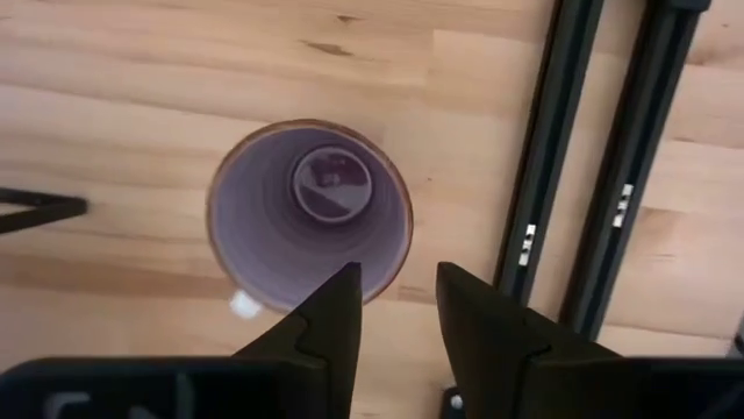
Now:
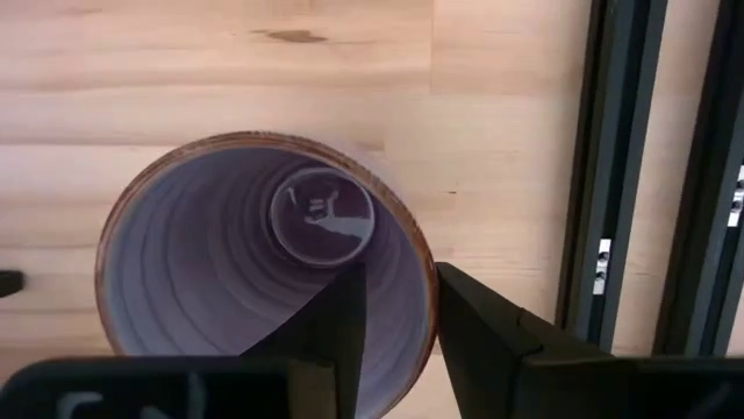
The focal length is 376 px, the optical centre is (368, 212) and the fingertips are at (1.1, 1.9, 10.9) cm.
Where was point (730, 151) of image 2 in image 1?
[619, 174]
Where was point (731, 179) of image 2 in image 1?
[618, 194]
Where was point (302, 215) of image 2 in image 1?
[317, 183]
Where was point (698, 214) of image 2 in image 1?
[596, 216]
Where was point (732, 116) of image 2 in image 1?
[623, 150]
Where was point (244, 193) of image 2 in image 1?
[283, 164]
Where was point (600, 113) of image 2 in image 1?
[537, 135]
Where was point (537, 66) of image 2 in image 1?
[500, 96]
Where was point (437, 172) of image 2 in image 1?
[420, 163]
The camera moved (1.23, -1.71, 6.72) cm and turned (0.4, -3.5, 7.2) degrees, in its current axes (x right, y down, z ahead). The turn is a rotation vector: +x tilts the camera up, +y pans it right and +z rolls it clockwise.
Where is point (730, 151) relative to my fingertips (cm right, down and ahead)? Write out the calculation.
Same point in image 1: (619, 174)
Lens distortion: small
With the camera's turn undone = (619, 174) rotated by (-0.4, 3.5, -7.2) degrees = (646, 141)
Parallax in x = 646 - 730 = -84 px
Pixels from centre = 646 - 368 = 278 px
Depth = (focal length * move right - pixels from centre * move ahead) / parallax = (376 * 1.23 - 278 * 6.72) / (-84) = (462.48 - 1868.16) / (-84) = -1405.68 / (-84) = 16.7 cm
Right of the camera: about 16.3 cm
Down from the camera: about -2.7 cm
Offset = (right, down, depth) - fingertips = (16.3, -2.7, 16.7) - (1.1, 1.9, 10.9) = (15.2, -4.6, 5.8) cm
Between the fingers? no
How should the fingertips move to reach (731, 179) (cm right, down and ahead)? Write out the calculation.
Same point in image 1: (618, 194)
Lens distortion: small
With the camera's turn undone = (618, 194) rotated by (-0.4, 3.5, -7.2) degrees = (648, 162)
Parallax in x = 648 - 731 = -83 px
Pixels from centre = 648 - 368 = 280 px
Depth = (focal length * move right - pixels from centre * move ahead) / parallax = (376 * 1.23 - 280 * 6.72) / (-83) = (462.48 - 1881.6) / (-83) = -1419.12 / (-83) = 17.1 cm
Right of the camera: about 16.7 cm
Down from the camera: about -1.5 cm
Offset = (right, down, depth) - fingertips = (16.7, -1.5, 17.1) - (1.1, 1.9, 10.9) = (15.6, -3.4, 6.2) cm
Between the fingers? no
